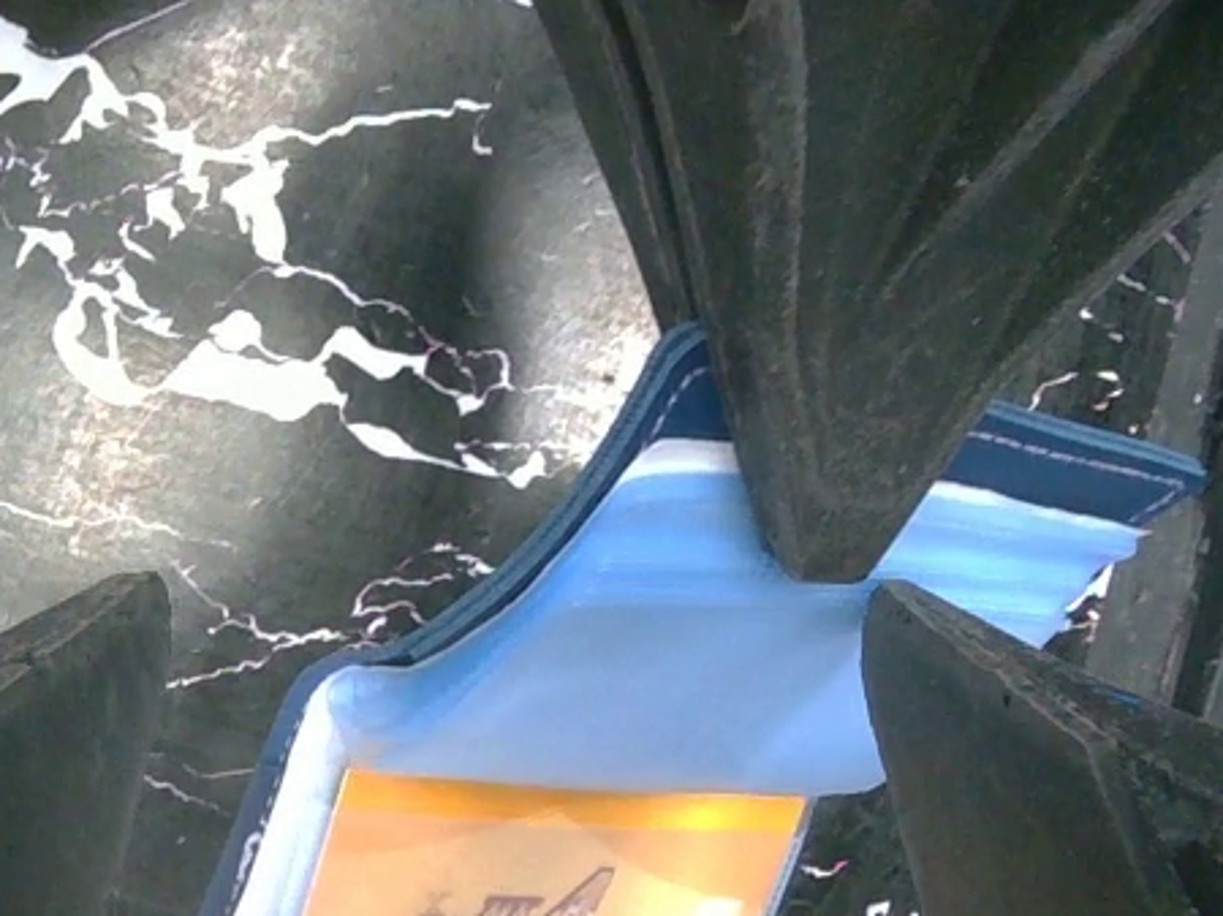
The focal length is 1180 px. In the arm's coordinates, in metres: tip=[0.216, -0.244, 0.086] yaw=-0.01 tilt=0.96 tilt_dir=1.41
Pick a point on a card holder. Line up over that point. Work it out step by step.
Card holder: at (623, 689)
Where the gripper would land: (508, 607)
Offset right in the picture ≈ 0.013 m
Offset up in the picture ≈ -0.010 m
Picture right, in the arm's axes = (cos(yaw), sin(yaw)) = (cos(-0.01), sin(-0.01)) = (1.000, -0.010)
Picture up, in the arm's axes = (-sin(yaw), cos(yaw)) = (0.010, 1.000)
Move = offset right × picture right + offset up × picture up = 0.013 × (1.000, -0.010) + (-0.010) × (0.010, 1.000) = (0.013, -0.010) m
Target = tip + move = (0.216, -0.244) + (0.013, -0.010) = (0.229, -0.254) m
Length of the move = √(0.013² + (-0.010)²) = 0.016 m
Lined up already (within 0.02 m)? 0.016 < 0.02, so yes
